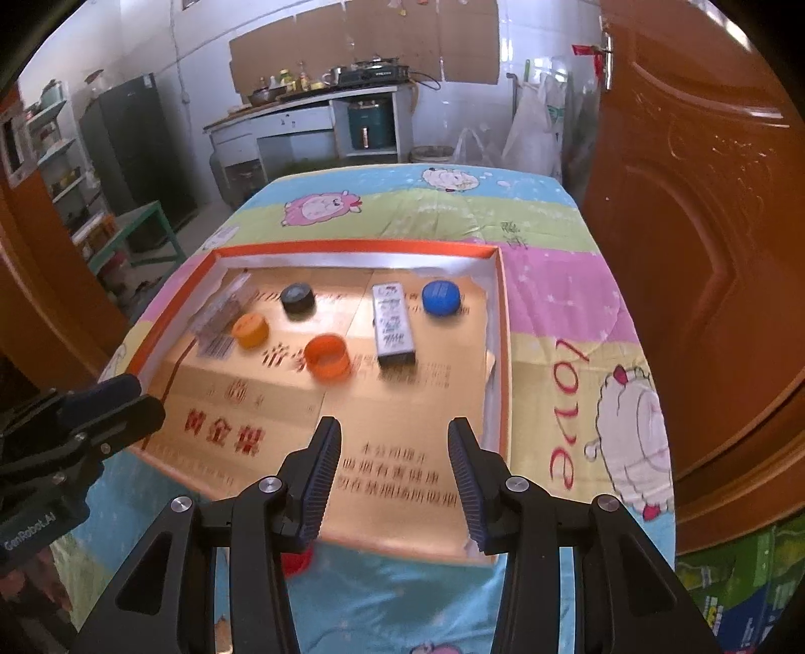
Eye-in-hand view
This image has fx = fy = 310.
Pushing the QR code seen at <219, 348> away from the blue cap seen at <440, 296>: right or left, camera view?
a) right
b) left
b
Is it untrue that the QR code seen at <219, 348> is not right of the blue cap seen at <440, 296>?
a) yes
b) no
b
